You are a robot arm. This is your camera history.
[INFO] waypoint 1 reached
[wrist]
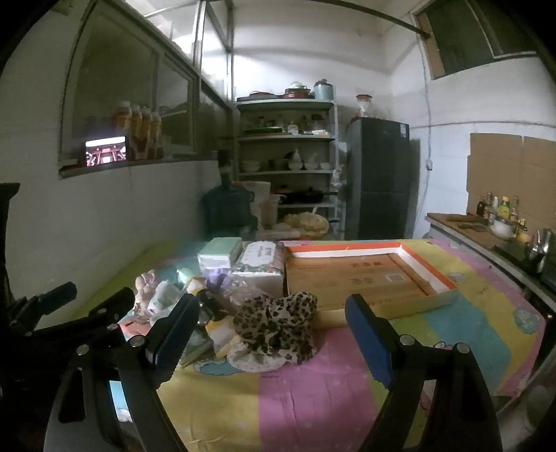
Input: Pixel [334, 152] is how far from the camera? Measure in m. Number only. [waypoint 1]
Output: 1.97
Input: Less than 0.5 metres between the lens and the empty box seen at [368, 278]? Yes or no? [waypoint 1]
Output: yes
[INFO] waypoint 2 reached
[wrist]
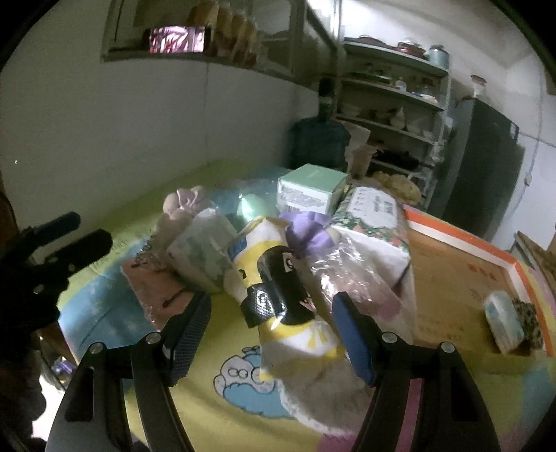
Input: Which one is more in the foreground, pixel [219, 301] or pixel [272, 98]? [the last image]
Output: pixel [219, 301]
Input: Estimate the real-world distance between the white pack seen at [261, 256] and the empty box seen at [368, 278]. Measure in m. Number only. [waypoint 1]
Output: 0.21
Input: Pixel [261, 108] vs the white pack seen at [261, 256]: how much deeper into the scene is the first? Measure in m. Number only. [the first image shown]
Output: 1.58
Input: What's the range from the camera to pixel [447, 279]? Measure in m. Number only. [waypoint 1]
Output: 0.31
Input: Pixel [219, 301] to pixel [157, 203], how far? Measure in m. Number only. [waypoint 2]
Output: 0.23
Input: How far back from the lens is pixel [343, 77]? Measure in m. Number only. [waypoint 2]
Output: 1.39
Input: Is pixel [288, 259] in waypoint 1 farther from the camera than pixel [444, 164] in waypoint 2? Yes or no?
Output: no
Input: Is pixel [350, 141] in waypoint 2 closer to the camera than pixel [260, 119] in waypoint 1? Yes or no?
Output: yes
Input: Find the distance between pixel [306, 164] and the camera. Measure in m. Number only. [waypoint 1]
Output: 1.99
